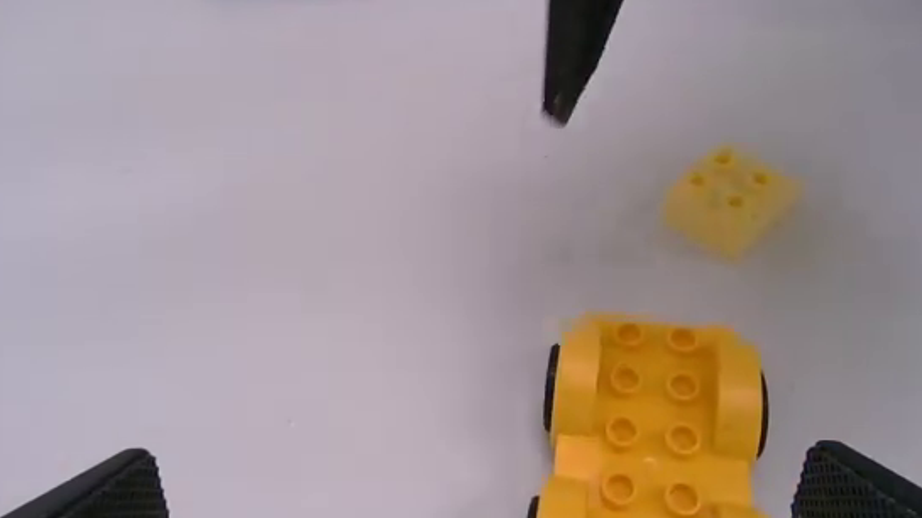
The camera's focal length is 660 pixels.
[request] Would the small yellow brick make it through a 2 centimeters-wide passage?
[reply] no
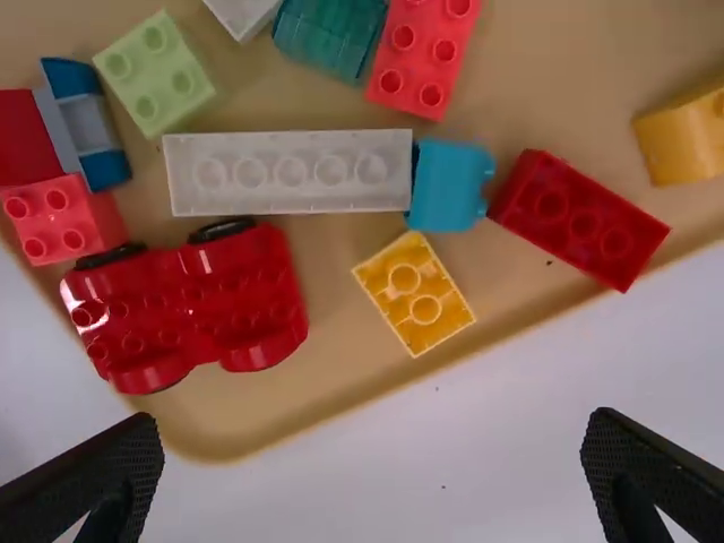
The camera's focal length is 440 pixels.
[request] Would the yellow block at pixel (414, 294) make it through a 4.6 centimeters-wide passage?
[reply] yes
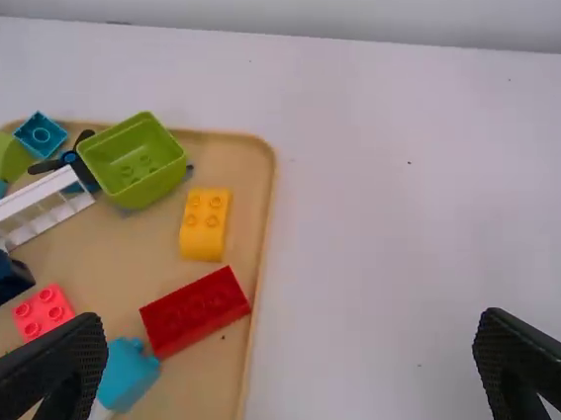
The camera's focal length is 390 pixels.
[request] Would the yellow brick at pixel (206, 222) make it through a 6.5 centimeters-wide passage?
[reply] yes
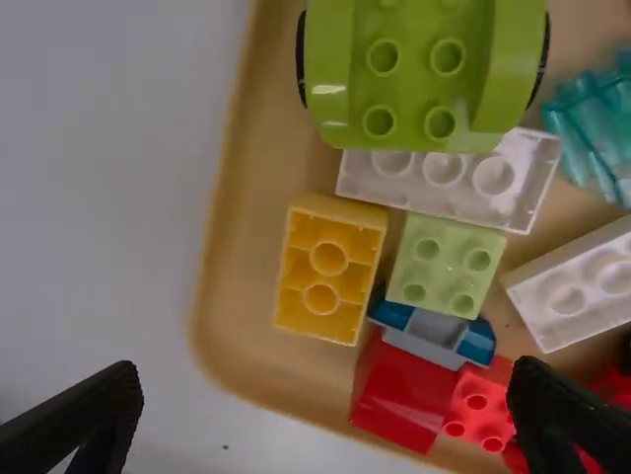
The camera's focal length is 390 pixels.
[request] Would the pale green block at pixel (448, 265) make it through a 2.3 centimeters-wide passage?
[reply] no
